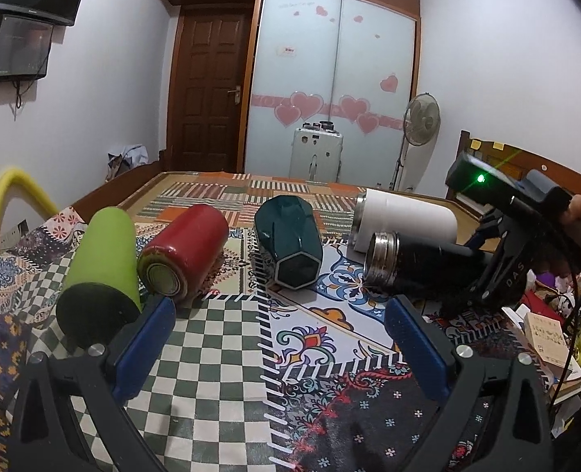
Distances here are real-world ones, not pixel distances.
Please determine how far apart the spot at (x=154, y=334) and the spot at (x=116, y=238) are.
14.6 cm.
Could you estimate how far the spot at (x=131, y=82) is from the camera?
154.3 cm.
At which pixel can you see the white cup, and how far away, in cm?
(x=403, y=223), 27.7 cm
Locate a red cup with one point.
(x=181, y=254)
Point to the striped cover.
(x=263, y=190)
